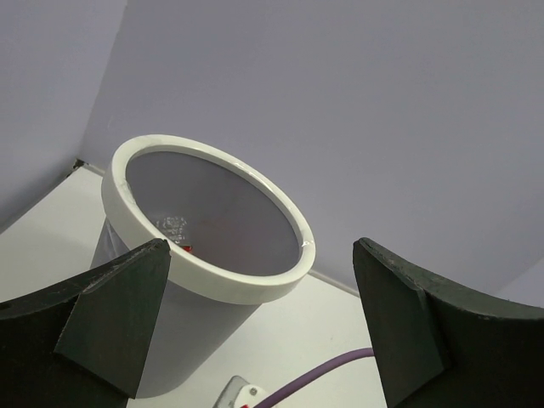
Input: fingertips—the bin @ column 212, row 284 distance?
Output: approximately 0.150 metres
